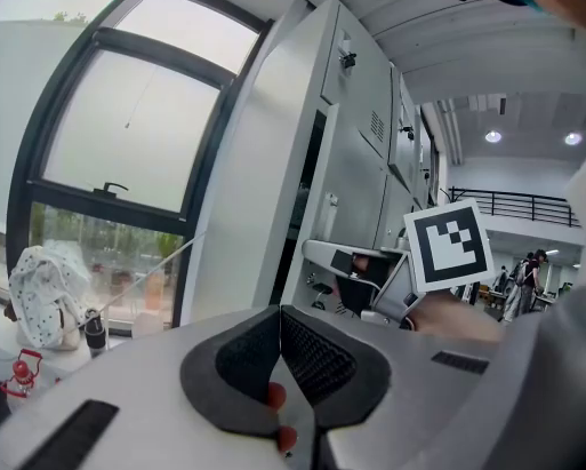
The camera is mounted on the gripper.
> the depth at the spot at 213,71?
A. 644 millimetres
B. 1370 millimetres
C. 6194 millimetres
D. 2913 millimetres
A
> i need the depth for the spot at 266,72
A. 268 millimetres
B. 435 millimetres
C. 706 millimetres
B
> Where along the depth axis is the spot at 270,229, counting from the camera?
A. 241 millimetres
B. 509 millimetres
A
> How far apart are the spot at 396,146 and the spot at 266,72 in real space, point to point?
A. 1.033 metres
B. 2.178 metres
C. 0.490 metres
C
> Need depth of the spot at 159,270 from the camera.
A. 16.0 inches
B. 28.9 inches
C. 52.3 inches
B
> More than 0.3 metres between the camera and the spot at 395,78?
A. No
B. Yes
B
